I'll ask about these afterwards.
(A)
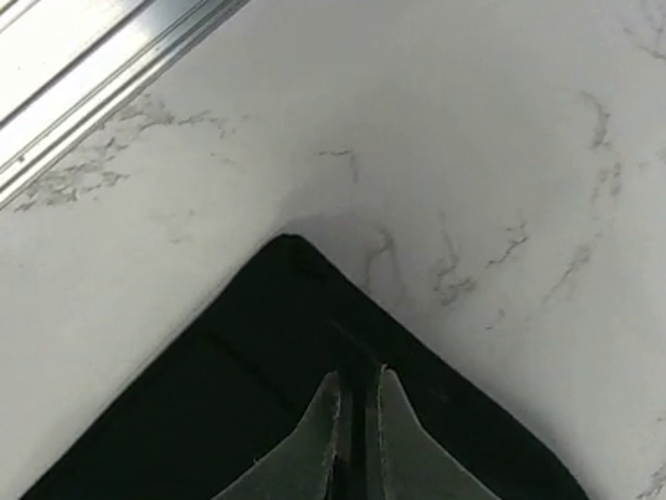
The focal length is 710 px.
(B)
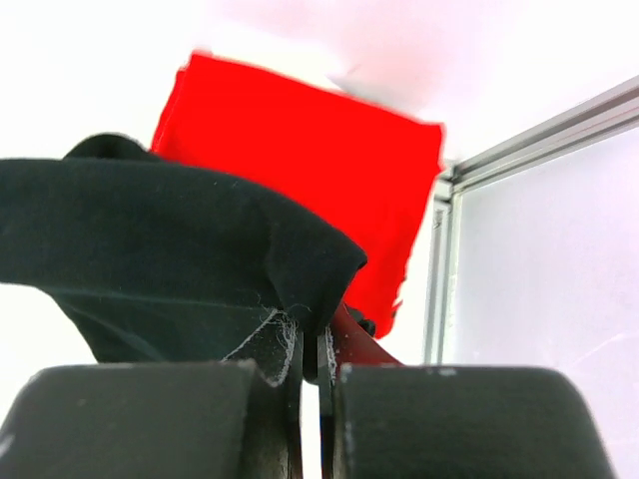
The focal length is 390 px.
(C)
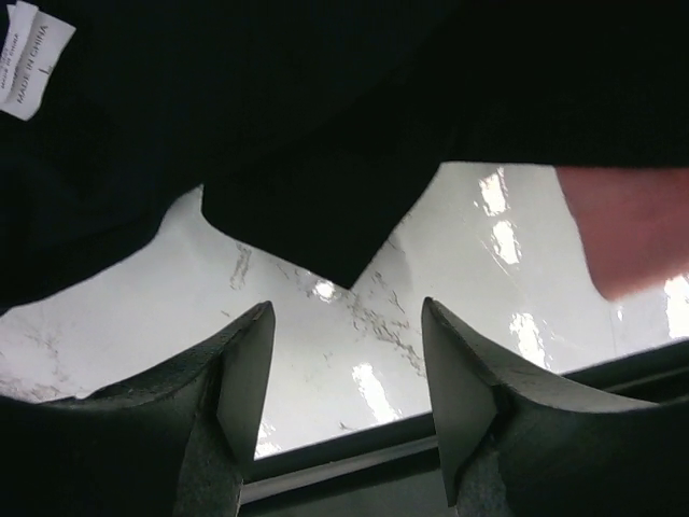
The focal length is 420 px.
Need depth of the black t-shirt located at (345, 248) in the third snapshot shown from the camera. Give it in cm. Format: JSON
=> {"estimate_cm": 15.4}
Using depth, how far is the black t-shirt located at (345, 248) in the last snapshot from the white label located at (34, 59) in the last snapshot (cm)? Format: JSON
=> {"estimate_cm": 11.4}
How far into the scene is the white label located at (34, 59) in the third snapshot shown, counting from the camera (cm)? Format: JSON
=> {"estimate_cm": 12.8}
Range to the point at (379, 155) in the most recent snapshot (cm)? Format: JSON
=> {"estimate_cm": 13.9}
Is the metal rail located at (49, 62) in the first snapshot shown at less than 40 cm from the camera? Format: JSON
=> {"estimate": true}
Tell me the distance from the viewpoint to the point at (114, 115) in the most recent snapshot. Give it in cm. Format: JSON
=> {"estimate_cm": 13.8}
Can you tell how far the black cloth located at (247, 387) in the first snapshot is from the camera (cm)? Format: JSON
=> {"estimate_cm": 23.4}
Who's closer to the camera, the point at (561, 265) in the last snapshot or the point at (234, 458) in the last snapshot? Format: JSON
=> {"estimate": "point at (234, 458) in the last snapshot"}
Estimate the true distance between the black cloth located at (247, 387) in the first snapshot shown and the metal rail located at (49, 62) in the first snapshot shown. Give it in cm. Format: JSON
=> {"estimate_cm": 11.4}
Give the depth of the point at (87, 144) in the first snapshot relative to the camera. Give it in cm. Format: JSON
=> {"estimate_cm": 20.3}
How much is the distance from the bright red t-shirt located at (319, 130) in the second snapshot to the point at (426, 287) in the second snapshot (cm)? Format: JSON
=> {"estimate_cm": 24.7}
